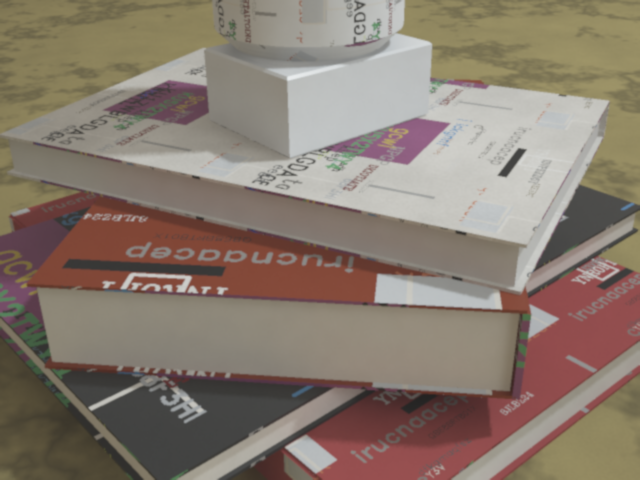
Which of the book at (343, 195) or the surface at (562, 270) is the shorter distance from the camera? book at (343, 195)
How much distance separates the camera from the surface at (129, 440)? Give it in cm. 19.5
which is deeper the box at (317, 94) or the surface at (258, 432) box at (317, 94)
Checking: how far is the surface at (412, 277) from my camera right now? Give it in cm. 20.8
